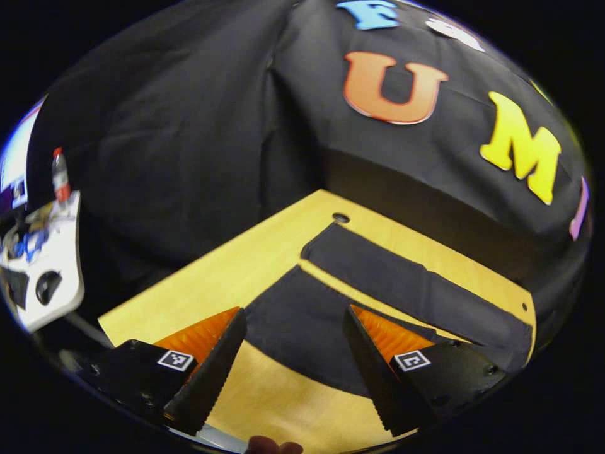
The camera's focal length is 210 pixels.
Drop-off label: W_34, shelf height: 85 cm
How far off is the surface at column 437, row 186 from whoever took this picture (mm)?
Answer:
443
Which is closer: the light wooden table at column 225, row 271, the point at column 310, row 324?
Answer:
point at column 310, row 324
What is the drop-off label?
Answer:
W_34
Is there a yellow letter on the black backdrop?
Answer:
Yes, a yellow letter M is on the backdrop.
Quick one: depth of the surface at column 377, row 195 (mm)?
Answer:
564
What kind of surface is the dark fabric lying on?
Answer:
It is lying on a light wooden tabletop.
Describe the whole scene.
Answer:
Dark fabric is spread on a light wooden table, with two gripper fingers with orange inner pads in the foreground. A black cloth hangs behind the table with large colorful letters on it. On the left there is a white surface holding a bottle with a red cap and some other small items.
